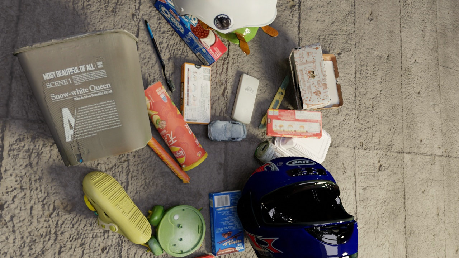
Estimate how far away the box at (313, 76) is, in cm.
99.8
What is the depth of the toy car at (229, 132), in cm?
86.2
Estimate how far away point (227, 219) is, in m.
0.84
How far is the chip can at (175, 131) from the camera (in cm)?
78.4
